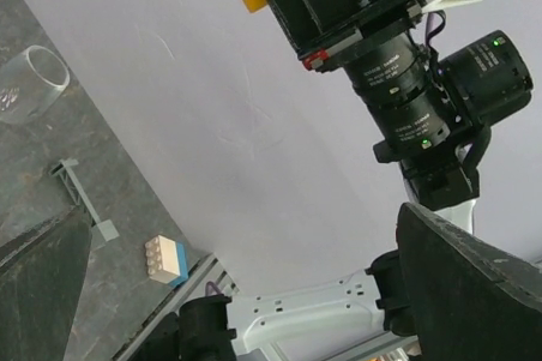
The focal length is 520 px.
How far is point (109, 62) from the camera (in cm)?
97.4
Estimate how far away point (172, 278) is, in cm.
82.8
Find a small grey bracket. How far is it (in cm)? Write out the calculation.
Location: (104, 233)
Edges: (61, 161), (105, 241)
Size in pixels = √((105 − 61)² + (241 − 161)²) = 91 px
Physical size ≈ 13.3 cm
Depth = focal length × physical size ÷ size in pixels = 520 × 13.3 ÷ 91 = 76.0 cm
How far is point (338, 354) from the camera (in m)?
0.985
